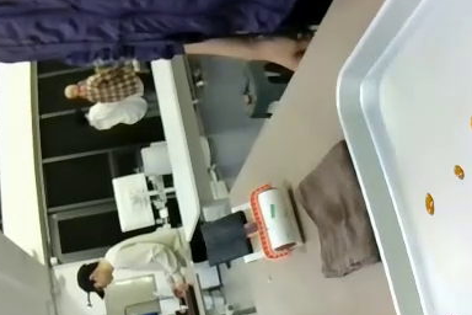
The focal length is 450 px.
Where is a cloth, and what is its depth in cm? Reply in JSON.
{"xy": [330, 193], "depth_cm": 61.8}
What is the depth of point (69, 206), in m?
5.862
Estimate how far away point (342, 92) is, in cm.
50.8
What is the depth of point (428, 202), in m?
0.417
